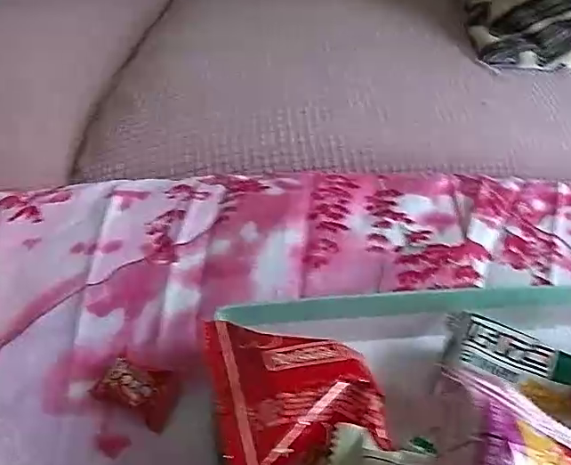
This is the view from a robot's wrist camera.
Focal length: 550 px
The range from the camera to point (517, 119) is 425 mm.
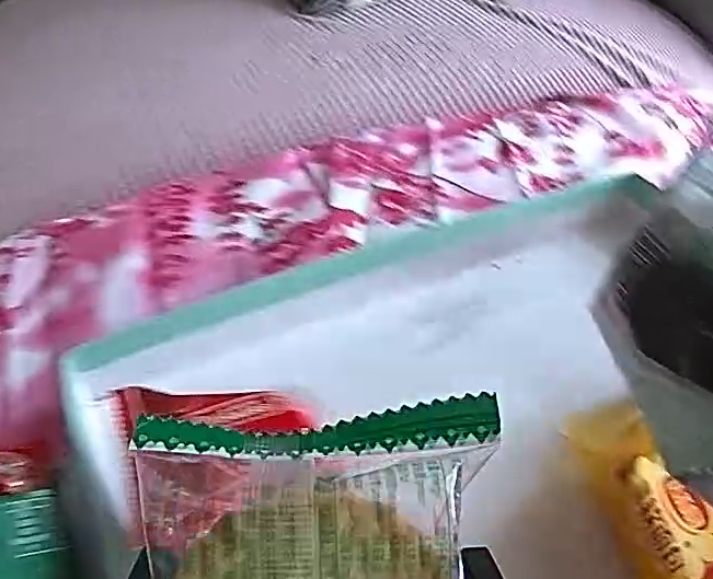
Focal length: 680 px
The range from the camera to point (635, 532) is 193 mm.
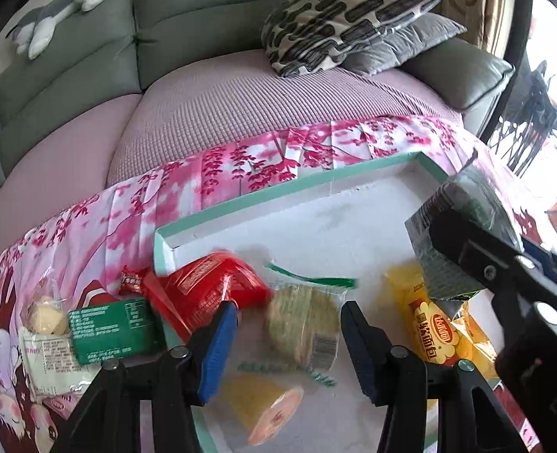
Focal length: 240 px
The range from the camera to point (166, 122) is 357 mm.
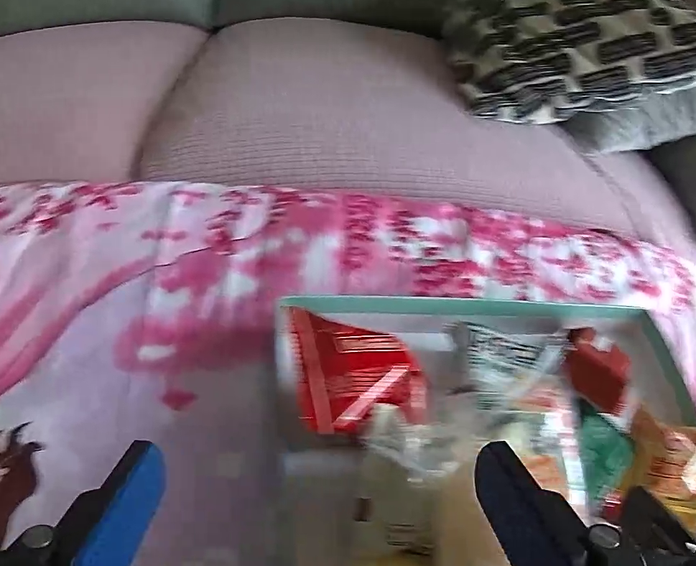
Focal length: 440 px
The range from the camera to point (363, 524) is 161 mm.
